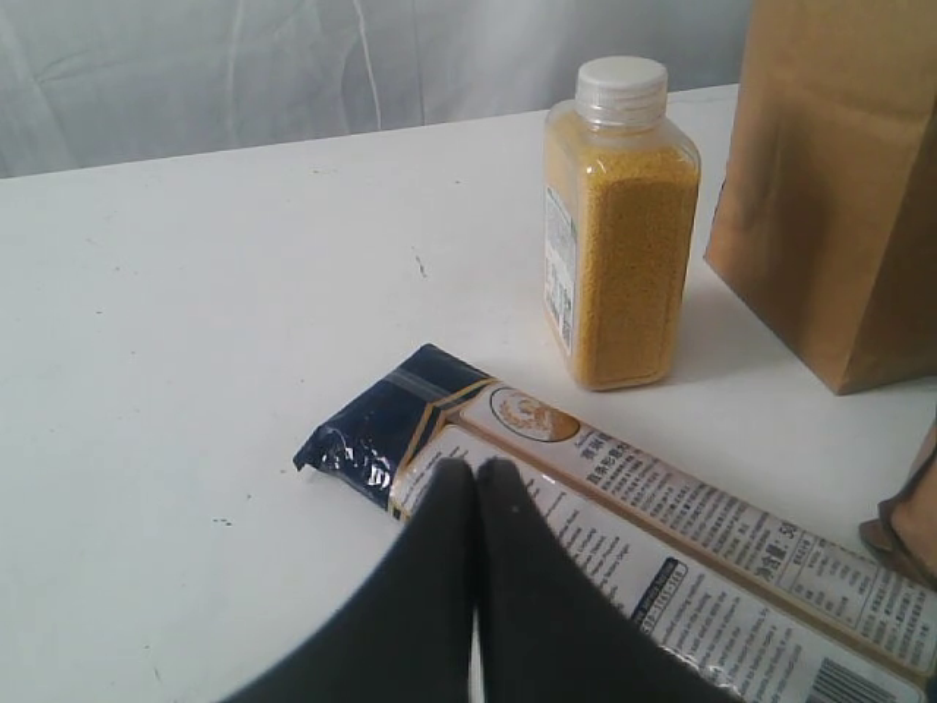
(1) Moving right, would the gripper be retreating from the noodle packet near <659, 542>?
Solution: no
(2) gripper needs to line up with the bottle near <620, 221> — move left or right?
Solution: right
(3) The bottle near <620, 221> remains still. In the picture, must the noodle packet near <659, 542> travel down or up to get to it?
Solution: up
